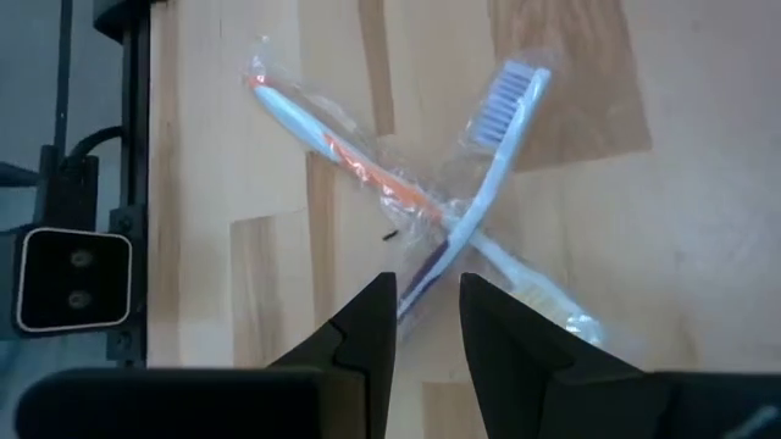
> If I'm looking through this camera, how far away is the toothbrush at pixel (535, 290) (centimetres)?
I'd say 13.3 centimetres.
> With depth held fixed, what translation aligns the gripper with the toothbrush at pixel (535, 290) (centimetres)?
I'd say 3.8 centimetres right and 1.3 centimetres down.
